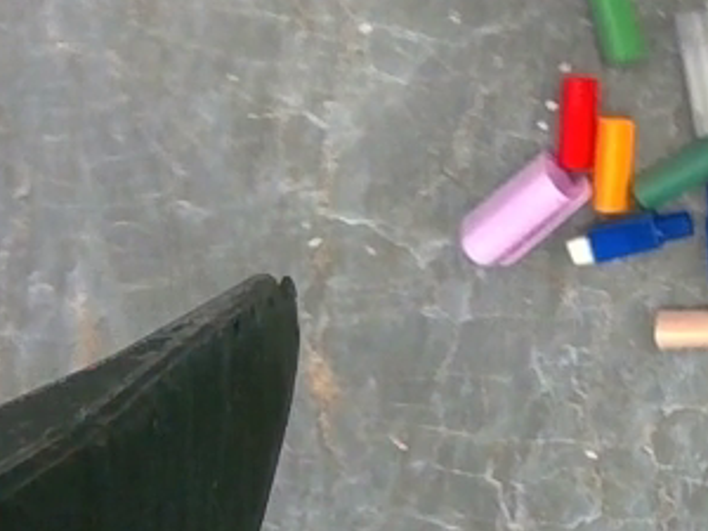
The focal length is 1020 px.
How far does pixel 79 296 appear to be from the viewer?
43.4 cm

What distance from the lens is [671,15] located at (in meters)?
0.31

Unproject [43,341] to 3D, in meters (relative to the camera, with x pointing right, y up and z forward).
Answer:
(-0.117, -0.028, 0.446)

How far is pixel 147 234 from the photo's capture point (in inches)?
16.35

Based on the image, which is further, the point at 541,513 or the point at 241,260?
the point at 241,260

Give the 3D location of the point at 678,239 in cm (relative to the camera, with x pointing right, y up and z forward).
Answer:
(10.6, 0.8, 32.5)

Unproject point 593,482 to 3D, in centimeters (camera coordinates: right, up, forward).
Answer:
(8.3, -7.6, 35.5)

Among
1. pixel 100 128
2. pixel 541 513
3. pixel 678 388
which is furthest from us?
pixel 100 128

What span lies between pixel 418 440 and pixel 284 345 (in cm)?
24.0

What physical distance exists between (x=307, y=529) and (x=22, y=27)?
0.22m

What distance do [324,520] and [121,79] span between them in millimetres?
182

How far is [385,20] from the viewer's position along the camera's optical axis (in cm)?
35.6

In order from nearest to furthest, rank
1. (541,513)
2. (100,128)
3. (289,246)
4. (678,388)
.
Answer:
(678,388) → (541,513) → (289,246) → (100,128)

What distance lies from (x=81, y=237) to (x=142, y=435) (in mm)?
332

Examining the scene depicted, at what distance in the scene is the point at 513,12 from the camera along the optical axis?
335 millimetres

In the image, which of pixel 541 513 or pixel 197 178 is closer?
pixel 541 513

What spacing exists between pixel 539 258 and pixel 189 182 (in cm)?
13.6

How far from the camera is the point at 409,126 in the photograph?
35.9 cm

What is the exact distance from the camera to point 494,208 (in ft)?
1.09

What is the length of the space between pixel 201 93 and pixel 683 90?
17.7cm

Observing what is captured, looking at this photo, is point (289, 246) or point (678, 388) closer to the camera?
point (678, 388)

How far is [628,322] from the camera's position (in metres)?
0.34

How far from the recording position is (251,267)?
0.40 m
